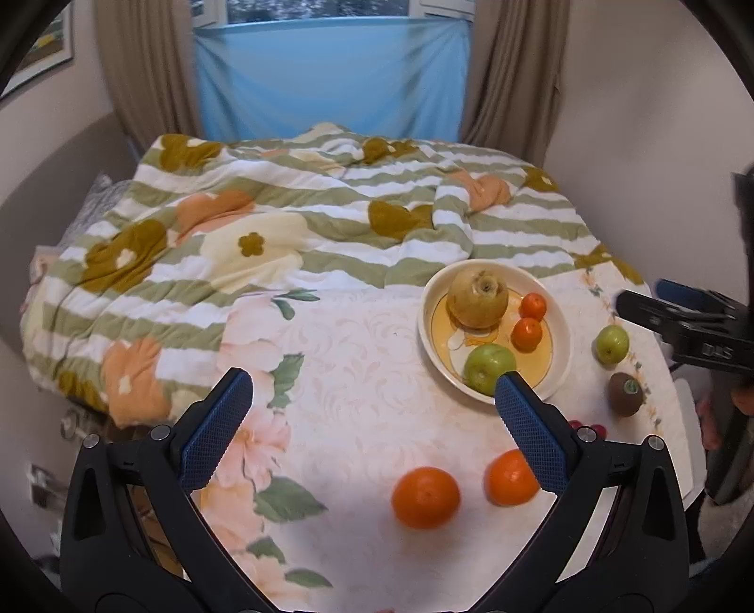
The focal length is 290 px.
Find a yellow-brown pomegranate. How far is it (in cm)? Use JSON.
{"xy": [476, 298], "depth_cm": 29.9}
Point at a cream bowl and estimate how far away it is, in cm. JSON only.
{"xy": [560, 340], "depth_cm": 30.8}
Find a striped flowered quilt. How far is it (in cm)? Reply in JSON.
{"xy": [282, 226], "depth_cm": 68.0}
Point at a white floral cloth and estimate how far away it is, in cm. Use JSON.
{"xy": [357, 377], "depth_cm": 29.8}
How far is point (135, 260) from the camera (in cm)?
63.0
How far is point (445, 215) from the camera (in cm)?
70.5
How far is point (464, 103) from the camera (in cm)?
116.9
